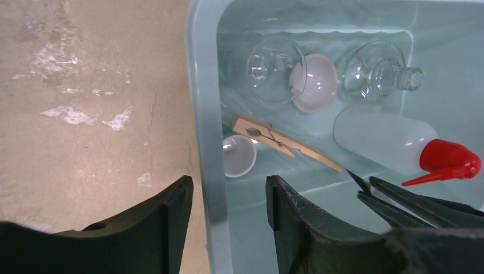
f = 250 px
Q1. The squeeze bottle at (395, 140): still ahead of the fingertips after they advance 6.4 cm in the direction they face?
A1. Yes

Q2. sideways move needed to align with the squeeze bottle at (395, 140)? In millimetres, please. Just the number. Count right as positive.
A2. 163

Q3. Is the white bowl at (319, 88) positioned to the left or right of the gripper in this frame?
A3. right

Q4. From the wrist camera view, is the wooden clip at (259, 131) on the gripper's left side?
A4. No

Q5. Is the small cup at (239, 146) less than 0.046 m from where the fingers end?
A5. No

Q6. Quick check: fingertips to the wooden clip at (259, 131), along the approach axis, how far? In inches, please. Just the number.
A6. 3.8

